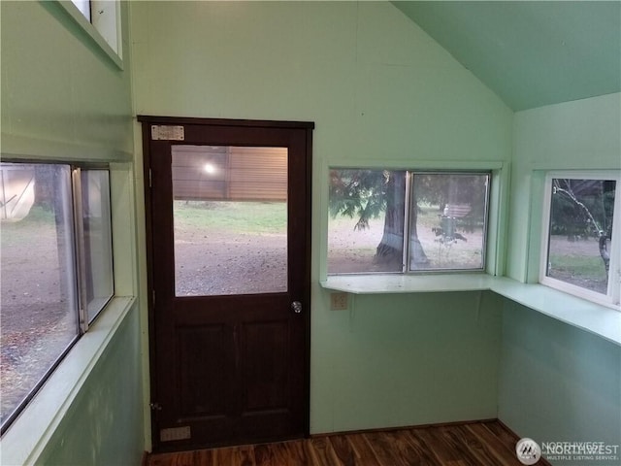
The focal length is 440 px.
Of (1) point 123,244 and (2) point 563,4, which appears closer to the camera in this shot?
(2) point 563,4

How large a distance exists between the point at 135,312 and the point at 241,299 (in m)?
0.61

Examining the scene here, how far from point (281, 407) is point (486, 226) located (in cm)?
183

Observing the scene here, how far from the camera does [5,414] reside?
1134 mm

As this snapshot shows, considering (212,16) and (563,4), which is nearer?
(563,4)

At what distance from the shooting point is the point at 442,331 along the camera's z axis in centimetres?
301

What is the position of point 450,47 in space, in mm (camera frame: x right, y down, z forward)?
(851, -1128, 2701)

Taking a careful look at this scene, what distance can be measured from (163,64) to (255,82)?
52cm

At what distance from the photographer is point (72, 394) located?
51.4 inches

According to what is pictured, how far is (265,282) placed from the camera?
2791mm

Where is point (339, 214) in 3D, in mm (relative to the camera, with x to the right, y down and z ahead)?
(184, -121, 2854)

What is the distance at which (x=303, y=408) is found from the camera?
9.53ft

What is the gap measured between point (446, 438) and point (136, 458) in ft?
6.32

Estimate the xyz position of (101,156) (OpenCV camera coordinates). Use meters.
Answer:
(-0.79, -0.29, 1.69)

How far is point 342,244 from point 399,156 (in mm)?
662

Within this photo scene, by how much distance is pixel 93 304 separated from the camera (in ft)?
6.62

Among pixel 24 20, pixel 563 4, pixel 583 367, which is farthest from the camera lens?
pixel 583 367

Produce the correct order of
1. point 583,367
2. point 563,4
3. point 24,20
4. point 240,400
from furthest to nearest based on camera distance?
1. point 240,400
2. point 583,367
3. point 563,4
4. point 24,20

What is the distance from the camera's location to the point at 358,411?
2.97 meters

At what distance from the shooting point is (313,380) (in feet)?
9.46

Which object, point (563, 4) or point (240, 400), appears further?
point (240, 400)

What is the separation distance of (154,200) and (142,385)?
1.11m

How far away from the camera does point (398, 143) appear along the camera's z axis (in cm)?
279
